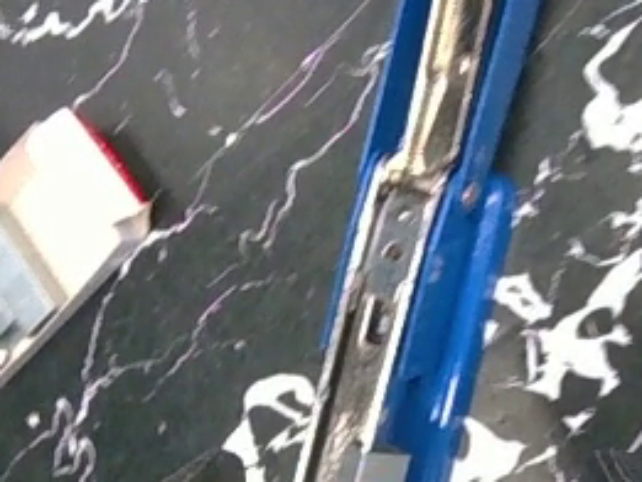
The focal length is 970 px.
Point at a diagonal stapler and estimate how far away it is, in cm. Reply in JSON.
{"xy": [431, 212], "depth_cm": 20.2}
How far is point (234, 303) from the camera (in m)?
0.251
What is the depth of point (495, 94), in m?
0.205
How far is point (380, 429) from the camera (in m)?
0.209
